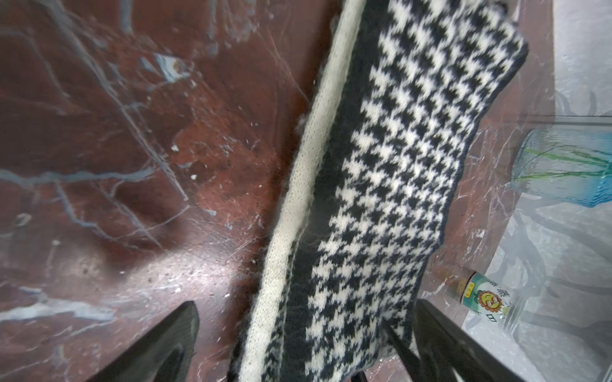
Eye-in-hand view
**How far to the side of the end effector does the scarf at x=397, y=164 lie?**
From here, 2.8 inches right.

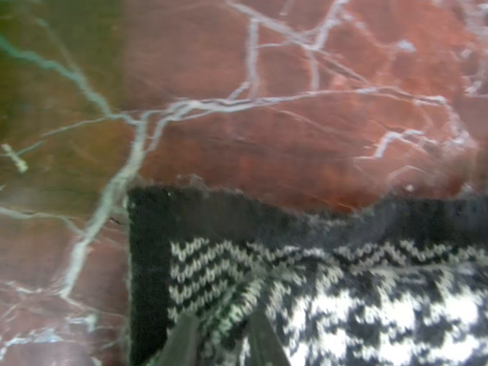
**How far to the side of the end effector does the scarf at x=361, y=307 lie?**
From here, 2.5 inches right.

